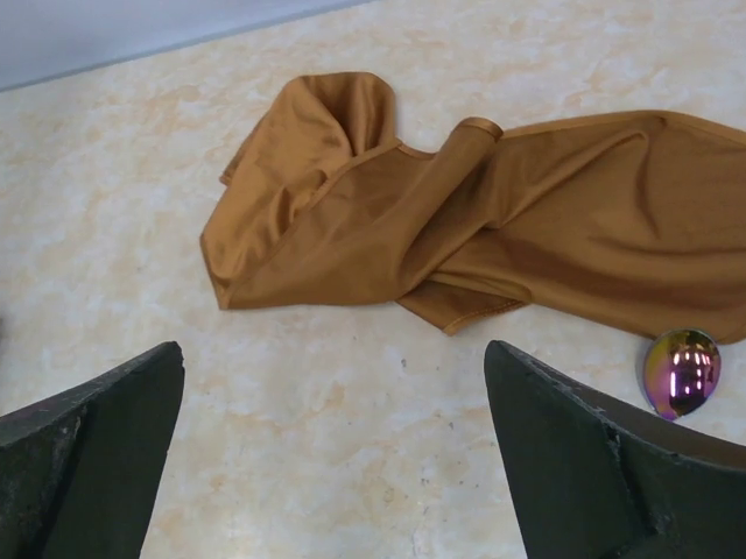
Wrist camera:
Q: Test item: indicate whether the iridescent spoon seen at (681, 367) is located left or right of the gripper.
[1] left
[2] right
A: [2]
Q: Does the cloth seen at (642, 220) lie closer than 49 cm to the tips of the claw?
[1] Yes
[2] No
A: [1]
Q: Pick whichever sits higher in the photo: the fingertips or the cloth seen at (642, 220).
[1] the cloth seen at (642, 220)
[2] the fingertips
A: [1]
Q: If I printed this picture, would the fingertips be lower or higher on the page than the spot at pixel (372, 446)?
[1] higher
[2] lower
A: [1]
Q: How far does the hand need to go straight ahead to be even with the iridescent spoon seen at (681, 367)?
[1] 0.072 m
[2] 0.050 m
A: [1]
